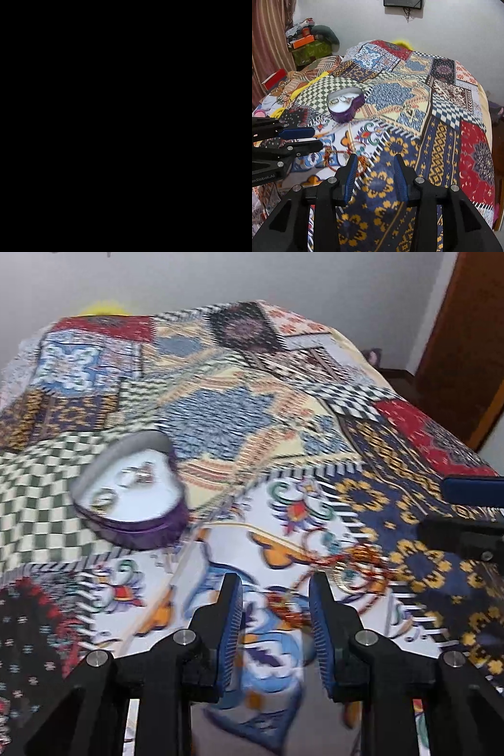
Please report the distance between the lens and the purple heart-shaped jewelry box located at [132, 499].
That's 22.0 cm.
Say which is nearer to the lens: the surface at [332, 388] or the surface at [310, 536].
I'd say the surface at [310, 536].
50 cm — is the surface at [104, 513] closer than that to the camera?
yes
the surface at [64, 526] further from lens than the surface at [139, 333]
no
For my depth test, please say which of the surface at [358, 344] and the surface at [350, 653] is the farther object.
The surface at [358, 344] is further.
